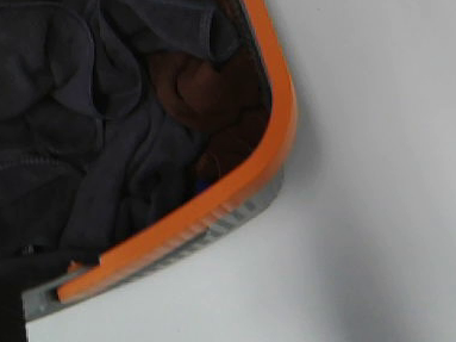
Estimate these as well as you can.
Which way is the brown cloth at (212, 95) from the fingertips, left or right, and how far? left: 2.4 cm
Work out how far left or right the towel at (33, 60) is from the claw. left: 14.2 cm
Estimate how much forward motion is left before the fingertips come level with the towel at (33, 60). 28.9 cm
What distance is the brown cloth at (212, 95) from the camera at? 37.1 cm
